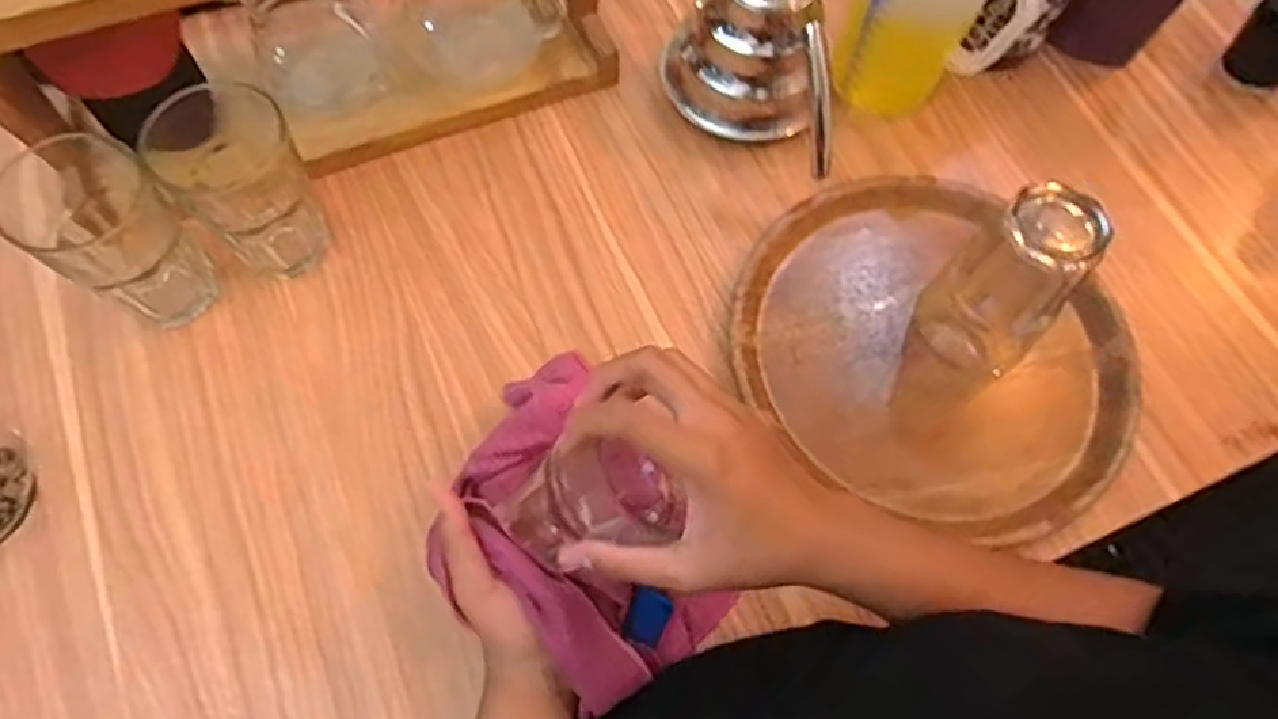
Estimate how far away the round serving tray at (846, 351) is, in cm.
59.3
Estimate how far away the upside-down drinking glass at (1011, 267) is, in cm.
54.4
